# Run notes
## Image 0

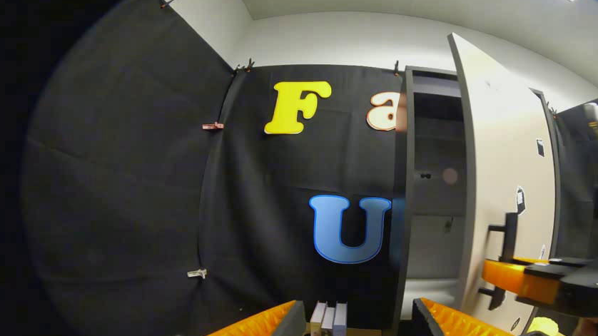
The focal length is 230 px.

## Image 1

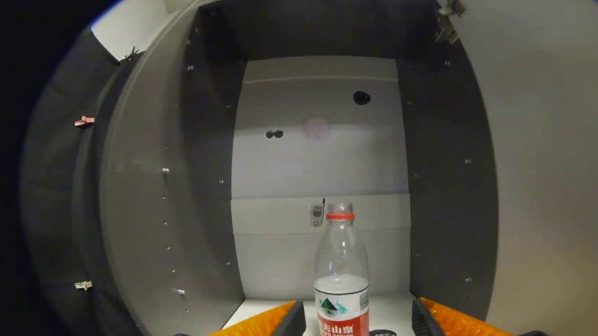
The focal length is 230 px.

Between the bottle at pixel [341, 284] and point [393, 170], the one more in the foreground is the bottle at pixel [341, 284].
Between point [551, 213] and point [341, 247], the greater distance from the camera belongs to point [341, 247].
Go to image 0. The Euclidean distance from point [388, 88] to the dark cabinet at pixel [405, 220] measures 82.3 cm.
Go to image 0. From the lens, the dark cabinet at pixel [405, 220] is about 38.0 cm away.
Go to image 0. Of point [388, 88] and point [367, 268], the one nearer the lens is point [367, 268].
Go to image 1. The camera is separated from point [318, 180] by 42.9 cm.
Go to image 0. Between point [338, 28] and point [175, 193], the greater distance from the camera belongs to point [338, 28].
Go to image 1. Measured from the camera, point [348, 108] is 45.7 cm away.
